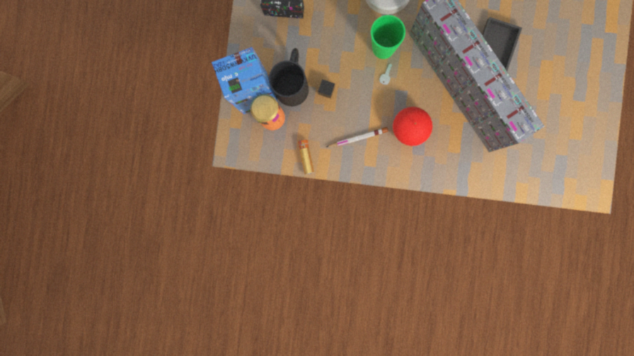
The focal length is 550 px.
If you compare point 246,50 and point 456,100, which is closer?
point 246,50

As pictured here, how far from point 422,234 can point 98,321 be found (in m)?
1.23

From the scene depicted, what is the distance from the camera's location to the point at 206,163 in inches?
79.43

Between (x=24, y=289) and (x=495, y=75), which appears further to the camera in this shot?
(x=24, y=289)

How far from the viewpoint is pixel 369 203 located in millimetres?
1988

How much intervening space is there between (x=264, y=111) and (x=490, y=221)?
1217 millimetres

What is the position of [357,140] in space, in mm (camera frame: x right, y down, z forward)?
(85, -79, 1145)

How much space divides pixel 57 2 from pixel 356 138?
4.972 ft

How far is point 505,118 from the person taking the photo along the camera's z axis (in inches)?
37.53

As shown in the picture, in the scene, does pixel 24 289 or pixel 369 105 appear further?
pixel 24 289

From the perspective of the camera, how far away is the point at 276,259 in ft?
6.54

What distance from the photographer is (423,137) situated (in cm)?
108.5

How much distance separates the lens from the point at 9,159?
2.05 metres

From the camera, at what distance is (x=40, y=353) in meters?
2.02

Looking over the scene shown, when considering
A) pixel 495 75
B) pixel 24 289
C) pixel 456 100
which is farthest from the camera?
pixel 24 289

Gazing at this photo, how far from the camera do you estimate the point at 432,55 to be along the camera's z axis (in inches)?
43.01

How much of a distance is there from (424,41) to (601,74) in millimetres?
383

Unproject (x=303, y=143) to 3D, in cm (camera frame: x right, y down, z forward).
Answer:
(-2.8, -7.1, 113.5)

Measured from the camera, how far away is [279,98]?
110.4 centimetres

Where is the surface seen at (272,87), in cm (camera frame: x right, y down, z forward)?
(-8.6, -17.3, 105.4)

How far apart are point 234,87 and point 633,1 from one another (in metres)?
1.70

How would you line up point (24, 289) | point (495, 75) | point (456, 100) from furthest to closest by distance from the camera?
point (24, 289) > point (456, 100) > point (495, 75)

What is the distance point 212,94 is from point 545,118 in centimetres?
124.9
